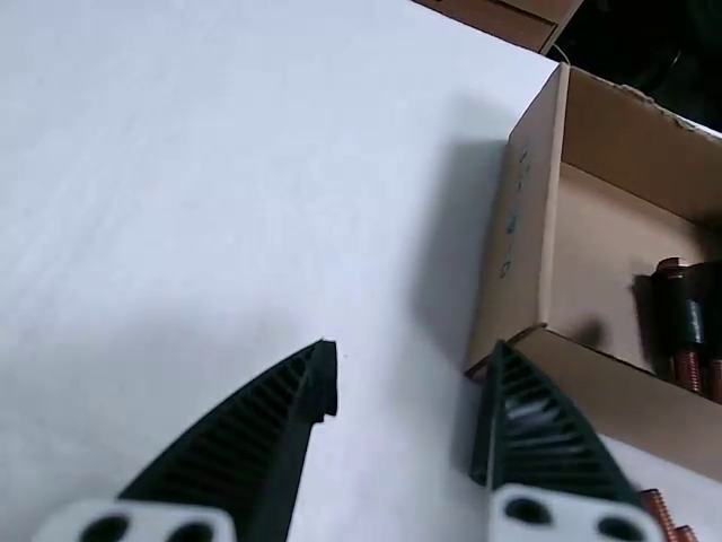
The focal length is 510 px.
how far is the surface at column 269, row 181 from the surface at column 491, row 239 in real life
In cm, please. I'd say 10.0 cm.
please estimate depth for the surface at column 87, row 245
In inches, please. 6.8 in or so.
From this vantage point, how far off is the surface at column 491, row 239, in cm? Around 22.6 cm.
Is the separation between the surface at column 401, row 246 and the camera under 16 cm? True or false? False
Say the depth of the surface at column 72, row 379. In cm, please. Estimated at 15.3 cm.
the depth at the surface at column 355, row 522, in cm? 16.1 cm.
